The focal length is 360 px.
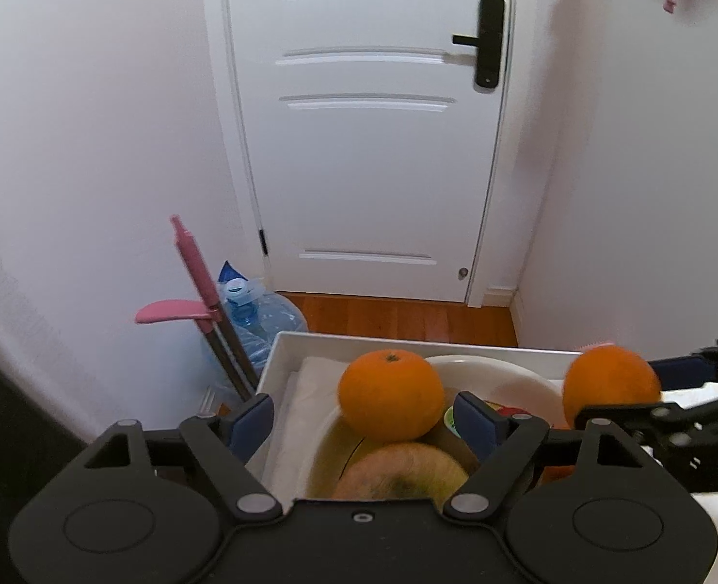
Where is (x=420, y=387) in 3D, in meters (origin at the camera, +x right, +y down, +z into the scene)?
(0.030, 0.048, 0.176)

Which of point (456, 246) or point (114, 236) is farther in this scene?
point (456, 246)

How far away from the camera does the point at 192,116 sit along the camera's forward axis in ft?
2.633

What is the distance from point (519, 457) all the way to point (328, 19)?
1029 mm

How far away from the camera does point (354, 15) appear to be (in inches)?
29.30

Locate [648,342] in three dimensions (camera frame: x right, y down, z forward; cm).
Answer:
(51.9, 8.1, 49.4)

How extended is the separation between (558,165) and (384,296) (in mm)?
793

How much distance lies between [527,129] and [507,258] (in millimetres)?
472

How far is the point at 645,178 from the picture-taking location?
504mm

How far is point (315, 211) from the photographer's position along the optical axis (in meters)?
1.166

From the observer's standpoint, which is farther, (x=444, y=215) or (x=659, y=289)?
(x=444, y=215)

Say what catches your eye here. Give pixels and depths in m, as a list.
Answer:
- orange [390,395]: 0.171 m
- white door [377,151]: 1.006 m
- white bowl [503,377]: 0.232 m
- white tray [290,350]: 0.257 m

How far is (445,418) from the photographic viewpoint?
19.6cm

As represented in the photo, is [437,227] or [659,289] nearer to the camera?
[659,289]

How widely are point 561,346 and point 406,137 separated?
0.726 m

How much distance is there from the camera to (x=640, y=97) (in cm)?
47.0

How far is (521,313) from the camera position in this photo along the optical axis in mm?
1208

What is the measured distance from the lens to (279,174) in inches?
42.58
